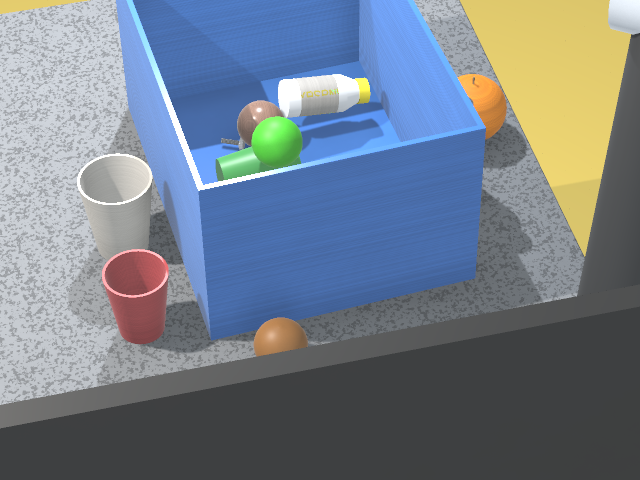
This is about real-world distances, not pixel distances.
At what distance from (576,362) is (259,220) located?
586mm

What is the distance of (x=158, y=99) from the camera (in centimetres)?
185.6

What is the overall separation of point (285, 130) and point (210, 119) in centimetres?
21.9

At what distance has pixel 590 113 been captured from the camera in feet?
11.148

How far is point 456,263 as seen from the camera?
75.04 inches

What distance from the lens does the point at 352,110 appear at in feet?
6.987

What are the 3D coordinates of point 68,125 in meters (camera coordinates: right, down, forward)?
(-0.304, -0.138, 2.121)

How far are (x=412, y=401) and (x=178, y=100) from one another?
3.229 feet

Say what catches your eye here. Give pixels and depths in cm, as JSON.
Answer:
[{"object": "ball", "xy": [279, 337], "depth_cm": 180.2}, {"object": "bottle", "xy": [321, 94], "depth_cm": 205.0}]

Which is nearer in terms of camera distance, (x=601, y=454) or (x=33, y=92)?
(x=601, y=454)

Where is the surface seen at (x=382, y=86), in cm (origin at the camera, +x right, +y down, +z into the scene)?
(7.5, -18.5, 211.3)

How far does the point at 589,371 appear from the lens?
49.57 inches

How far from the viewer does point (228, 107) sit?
84.11 inches

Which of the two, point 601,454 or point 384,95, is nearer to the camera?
point 601,454

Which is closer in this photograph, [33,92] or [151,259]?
[151,259]

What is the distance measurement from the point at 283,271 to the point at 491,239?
273 millimetres

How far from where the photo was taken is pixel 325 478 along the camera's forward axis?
4.177 feet

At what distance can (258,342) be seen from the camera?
1.813 metres
